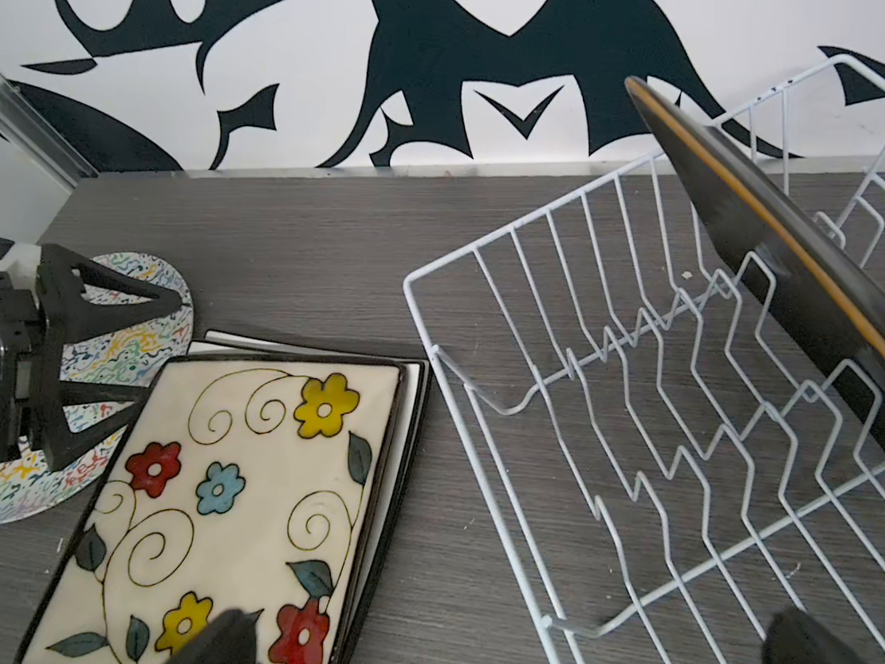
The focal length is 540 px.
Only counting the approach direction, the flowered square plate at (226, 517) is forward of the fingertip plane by twenty-one centimetres.
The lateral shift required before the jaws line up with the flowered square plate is nineteen centimetres left.
